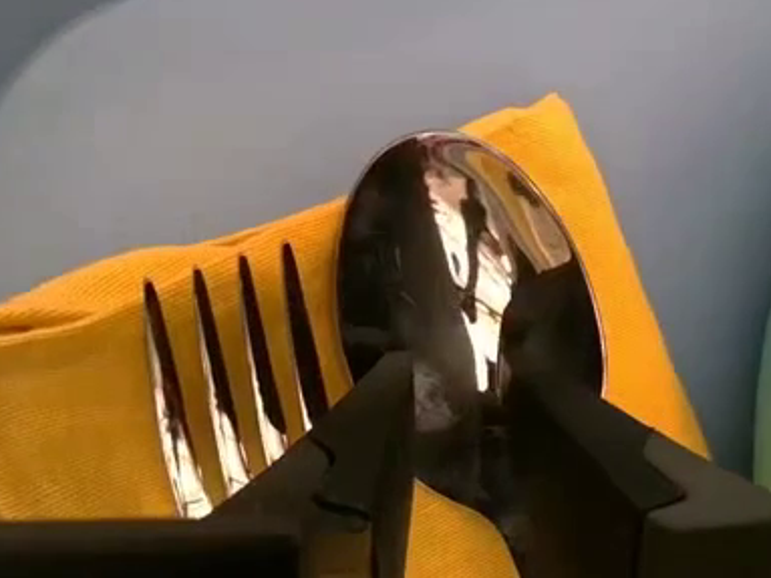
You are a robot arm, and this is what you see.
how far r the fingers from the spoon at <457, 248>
Roughly 2.2 cm.
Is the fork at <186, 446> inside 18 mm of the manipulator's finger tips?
No.
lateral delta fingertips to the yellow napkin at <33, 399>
It's 5.8 cm left.
